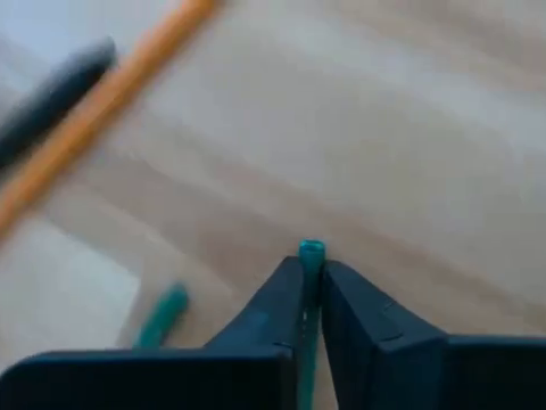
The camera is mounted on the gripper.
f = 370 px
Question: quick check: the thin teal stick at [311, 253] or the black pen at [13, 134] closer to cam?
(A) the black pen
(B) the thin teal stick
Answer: B

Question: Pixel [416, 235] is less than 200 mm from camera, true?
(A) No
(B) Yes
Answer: B

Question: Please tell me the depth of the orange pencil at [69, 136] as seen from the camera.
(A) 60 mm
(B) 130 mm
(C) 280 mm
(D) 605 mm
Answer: B

